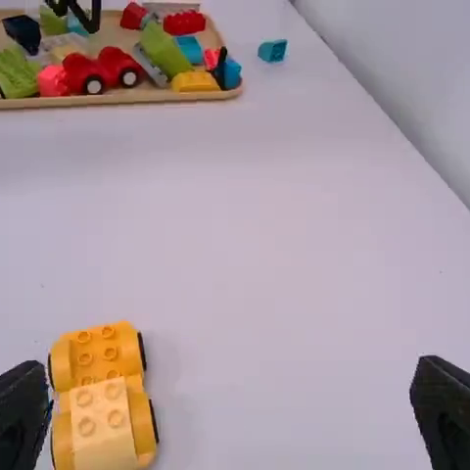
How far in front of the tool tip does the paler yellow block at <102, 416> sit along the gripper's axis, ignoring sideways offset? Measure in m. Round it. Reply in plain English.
Projected onto the approach axis, the distance from the fingertips to the paler yellow block at <102, 416> comes to 0.08 m.

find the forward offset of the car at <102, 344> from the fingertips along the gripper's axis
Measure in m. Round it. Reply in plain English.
The car at <102, 344> lies ahead of the gripper tips, along the gripper axis, by 0.13 m.

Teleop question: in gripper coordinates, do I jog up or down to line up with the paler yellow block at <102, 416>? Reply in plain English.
In the tool frame, pointing straight at the paler yellow block at <102, 416> requires the gripper to move down.

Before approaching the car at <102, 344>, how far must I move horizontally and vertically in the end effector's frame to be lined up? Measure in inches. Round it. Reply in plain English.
The sideways and vertical offset from the gripper's axis to the car at <102, 344> is 3 in left and 4 in down.

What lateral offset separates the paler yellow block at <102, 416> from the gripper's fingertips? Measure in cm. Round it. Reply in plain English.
Measured left/right from the fingertips, the paler yellow block at <102, 416> sits 7 cm left.

